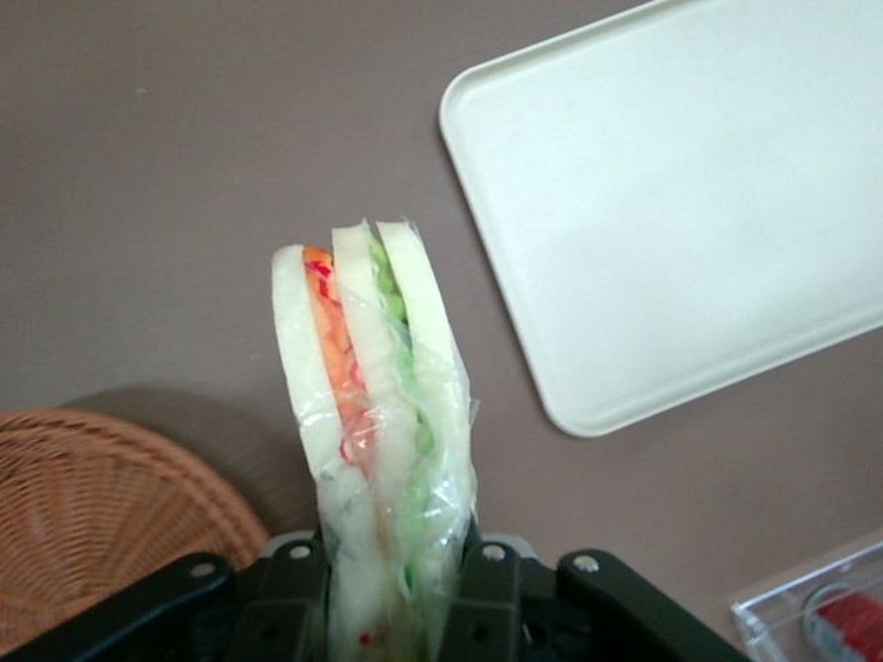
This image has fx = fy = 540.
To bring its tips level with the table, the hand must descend 21 cm.
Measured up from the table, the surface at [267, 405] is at 0 cm.
